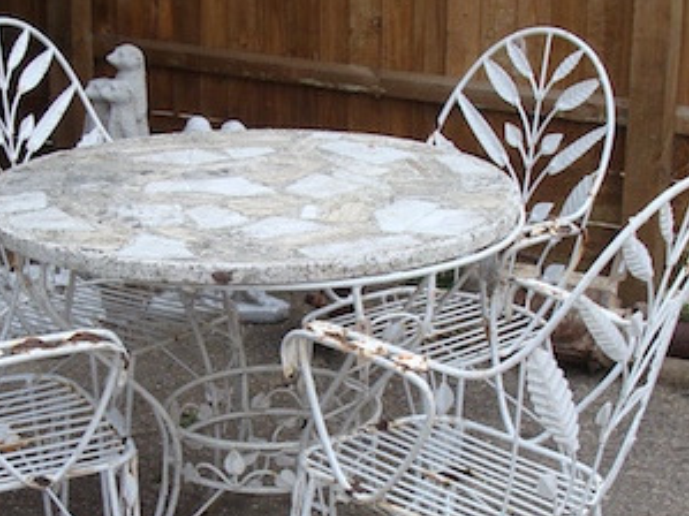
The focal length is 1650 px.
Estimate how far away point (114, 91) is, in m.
5.293
